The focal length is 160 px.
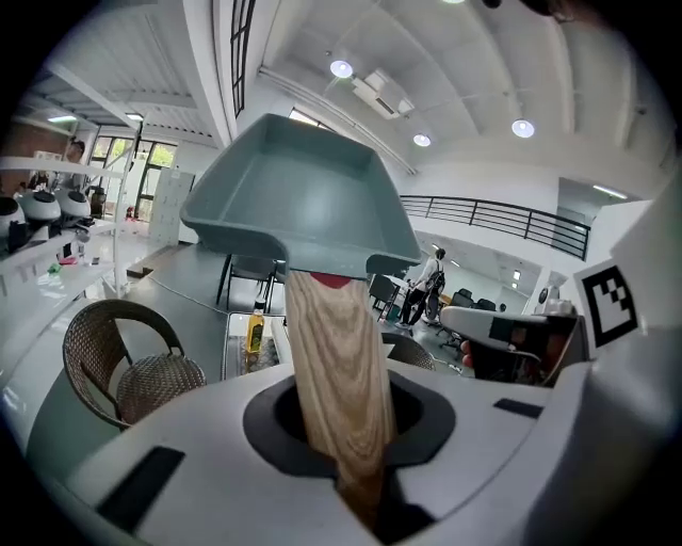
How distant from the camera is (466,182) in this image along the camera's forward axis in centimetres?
365.3

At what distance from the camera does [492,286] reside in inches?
208.95

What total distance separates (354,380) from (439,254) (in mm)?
3134

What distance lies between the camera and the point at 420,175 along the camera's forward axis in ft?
16.36

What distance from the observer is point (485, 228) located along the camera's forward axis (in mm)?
3194

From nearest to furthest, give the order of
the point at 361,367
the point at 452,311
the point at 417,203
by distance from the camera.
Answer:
1. the point at 361,367
2. the point at 452,311
3. the point at 417,203

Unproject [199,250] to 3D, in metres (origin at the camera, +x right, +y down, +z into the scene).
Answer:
(-3.184, -0.560, 2.855)

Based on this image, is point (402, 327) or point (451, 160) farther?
point (451, 160)

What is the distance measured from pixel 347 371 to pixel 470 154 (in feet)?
21.12

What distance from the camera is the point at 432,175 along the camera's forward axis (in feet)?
15.12

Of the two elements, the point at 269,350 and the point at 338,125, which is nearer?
the point at 269,350

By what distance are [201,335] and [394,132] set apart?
23.332 feet

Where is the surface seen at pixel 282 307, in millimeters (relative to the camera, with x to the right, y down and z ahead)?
(-835, 450, 2125)

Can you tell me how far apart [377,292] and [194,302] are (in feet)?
8.40

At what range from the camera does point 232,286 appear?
2.08 metres

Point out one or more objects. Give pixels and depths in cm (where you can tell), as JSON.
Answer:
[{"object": "pan", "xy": [298, 203]}, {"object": "small yellow bottle", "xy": [255, 333], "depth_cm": 47.7}]

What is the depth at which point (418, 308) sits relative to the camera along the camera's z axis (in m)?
2.78

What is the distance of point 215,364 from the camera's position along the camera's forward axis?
3.021 feet
